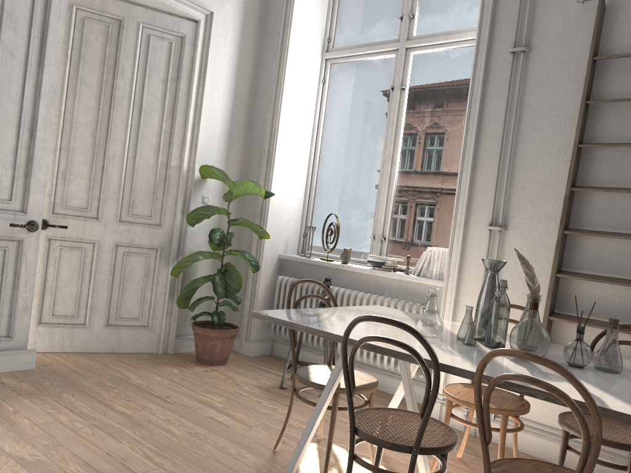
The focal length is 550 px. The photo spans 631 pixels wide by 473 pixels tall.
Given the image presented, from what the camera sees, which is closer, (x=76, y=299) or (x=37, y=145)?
(x=37, y=145)

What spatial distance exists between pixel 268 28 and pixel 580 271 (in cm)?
347

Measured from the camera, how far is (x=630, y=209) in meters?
3.09

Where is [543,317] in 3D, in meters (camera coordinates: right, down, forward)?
(1.35, 0.45, 3.24)

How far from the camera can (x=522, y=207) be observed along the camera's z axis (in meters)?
3.48

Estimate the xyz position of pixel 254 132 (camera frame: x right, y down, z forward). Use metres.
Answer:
(-0.57, -1.01, 5.09)

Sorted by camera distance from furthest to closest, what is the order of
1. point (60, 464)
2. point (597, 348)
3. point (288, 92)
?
point (288, 92), point (597, 348), point (60, 464)

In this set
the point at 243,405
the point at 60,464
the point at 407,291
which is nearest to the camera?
the point at 60,464

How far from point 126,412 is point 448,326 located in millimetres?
1921

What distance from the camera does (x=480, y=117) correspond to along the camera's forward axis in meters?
3.69

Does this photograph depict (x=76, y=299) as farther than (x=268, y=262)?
No

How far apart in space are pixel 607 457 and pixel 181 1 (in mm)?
4368

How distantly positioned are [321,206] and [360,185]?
0.47 m

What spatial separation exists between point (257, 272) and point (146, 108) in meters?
1.69

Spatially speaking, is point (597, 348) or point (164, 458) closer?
point (164, 458)

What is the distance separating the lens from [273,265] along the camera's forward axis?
5039mm

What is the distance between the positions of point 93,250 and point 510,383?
3.53 m

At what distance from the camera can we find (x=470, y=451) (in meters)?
3.27

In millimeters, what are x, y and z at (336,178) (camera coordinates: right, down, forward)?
(198, -586, 5092)

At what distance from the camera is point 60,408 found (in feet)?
10.3

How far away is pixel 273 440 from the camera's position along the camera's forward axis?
3066 millimetres

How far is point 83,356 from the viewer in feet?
14.0

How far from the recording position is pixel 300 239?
526 centimetres
